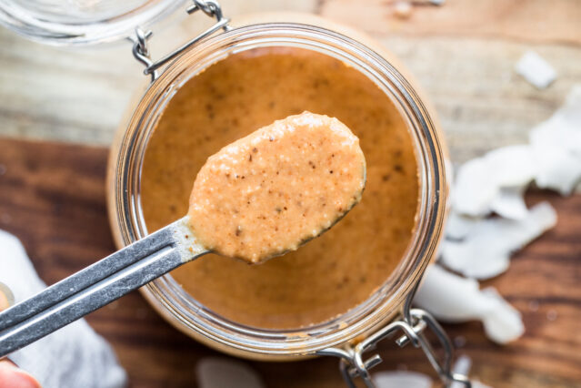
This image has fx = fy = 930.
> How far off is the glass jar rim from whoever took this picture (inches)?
The depth is 10.1 in.
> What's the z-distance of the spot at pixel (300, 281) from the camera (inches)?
It's roughly 10.5 in from the lens.
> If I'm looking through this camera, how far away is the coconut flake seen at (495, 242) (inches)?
Roughly 11.6 in.
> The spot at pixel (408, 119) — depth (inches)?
The spot at pixel (408, 119) sits about 10.1 in away.
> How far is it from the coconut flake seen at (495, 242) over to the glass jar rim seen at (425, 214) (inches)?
Estimated: 1.9 in.
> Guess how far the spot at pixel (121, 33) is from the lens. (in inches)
The depth is 10.7 in.
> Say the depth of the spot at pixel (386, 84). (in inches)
It's 10.0 in away.
